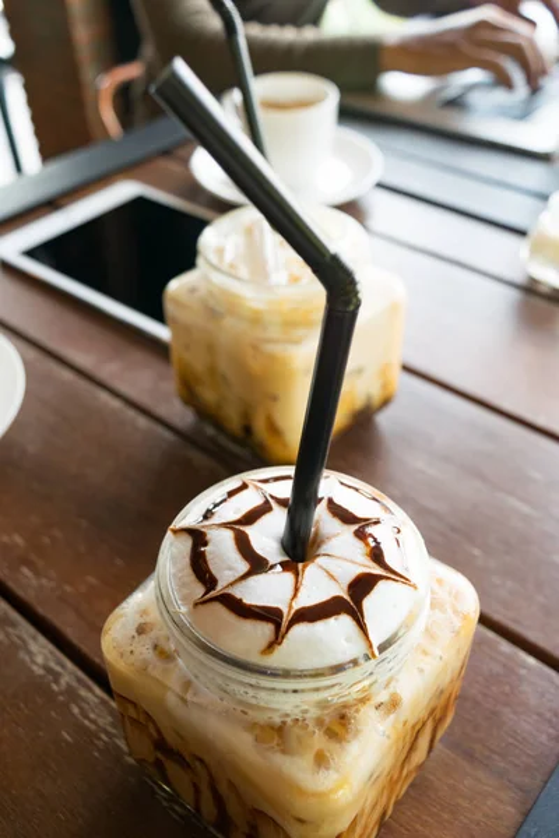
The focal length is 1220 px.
The camera sees pixel <443, 485> at a depth of 51.5 cm.
The camera sees the white coffee cup at a depth of 68.1 cm.
The camera sees the black plastic straw at <310, 252> at a depth of 35.3 cm.
